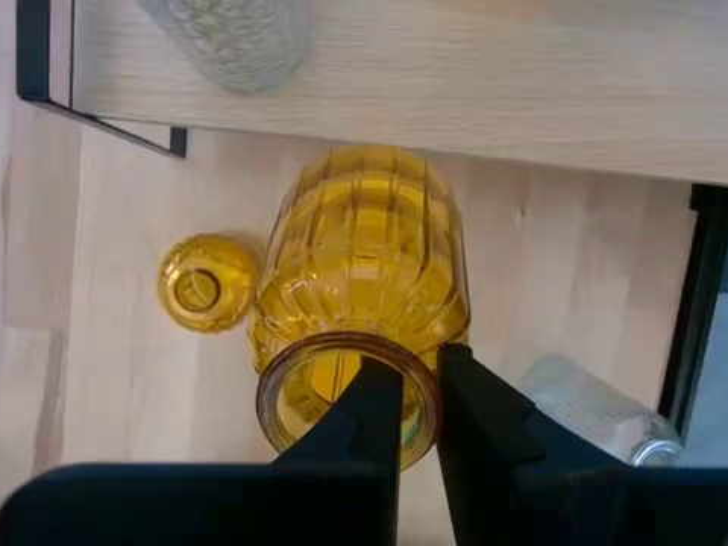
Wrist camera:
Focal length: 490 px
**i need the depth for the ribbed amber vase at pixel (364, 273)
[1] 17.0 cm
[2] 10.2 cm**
2

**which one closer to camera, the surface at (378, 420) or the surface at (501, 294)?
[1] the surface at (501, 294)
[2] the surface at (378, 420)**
2

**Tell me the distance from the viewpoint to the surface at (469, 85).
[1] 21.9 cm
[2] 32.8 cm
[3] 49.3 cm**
1

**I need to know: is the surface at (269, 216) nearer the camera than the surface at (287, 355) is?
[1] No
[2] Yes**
1

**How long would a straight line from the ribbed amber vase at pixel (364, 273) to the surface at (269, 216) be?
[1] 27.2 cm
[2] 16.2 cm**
1

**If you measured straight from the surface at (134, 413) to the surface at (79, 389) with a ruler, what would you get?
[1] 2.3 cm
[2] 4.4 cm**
2

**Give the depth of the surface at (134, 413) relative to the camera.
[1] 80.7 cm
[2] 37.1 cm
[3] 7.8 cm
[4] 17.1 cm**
2

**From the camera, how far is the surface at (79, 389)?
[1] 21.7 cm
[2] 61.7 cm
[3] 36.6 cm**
3

